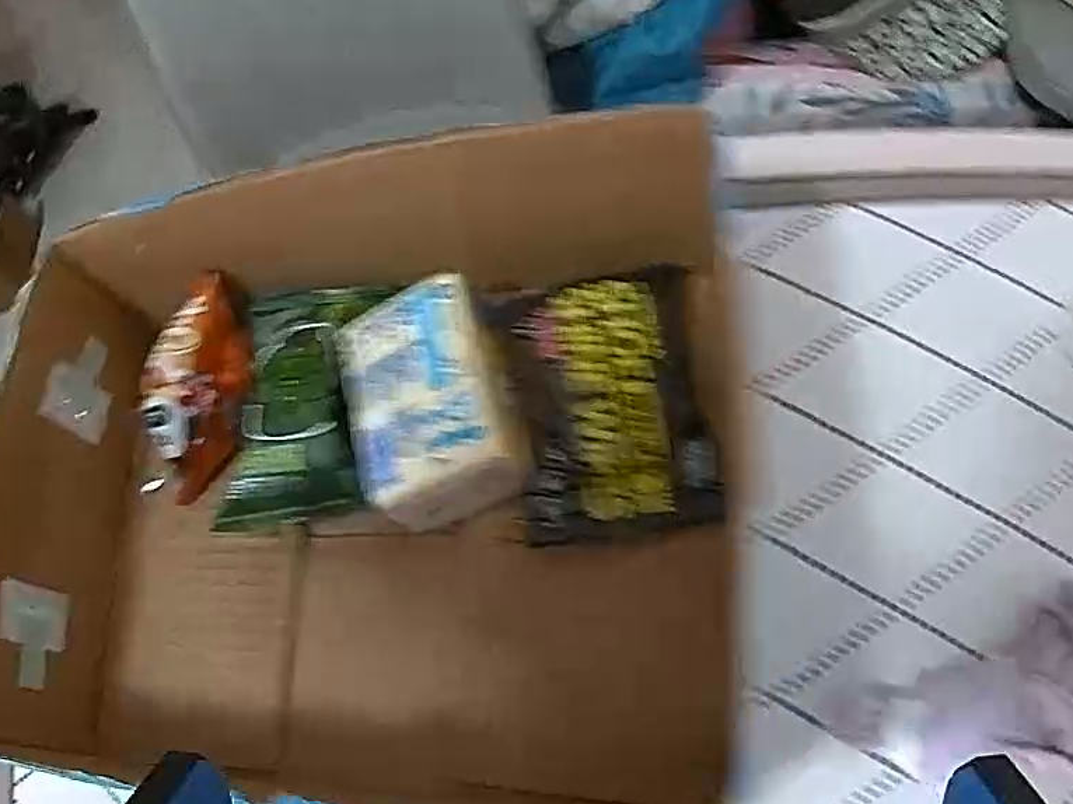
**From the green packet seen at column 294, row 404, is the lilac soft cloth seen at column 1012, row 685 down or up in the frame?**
Down

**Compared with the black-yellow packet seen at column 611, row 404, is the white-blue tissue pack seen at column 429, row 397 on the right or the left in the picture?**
Left

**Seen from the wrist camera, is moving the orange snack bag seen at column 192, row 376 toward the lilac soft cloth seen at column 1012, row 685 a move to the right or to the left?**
Right

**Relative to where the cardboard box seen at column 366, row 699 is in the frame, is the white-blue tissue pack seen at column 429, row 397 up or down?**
Up

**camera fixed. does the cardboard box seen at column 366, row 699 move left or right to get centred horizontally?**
Right

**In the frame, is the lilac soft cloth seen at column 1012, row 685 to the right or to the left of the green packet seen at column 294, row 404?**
Right

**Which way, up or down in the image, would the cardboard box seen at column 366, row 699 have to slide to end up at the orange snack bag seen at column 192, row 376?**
Up

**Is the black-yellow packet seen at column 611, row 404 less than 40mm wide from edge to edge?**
No

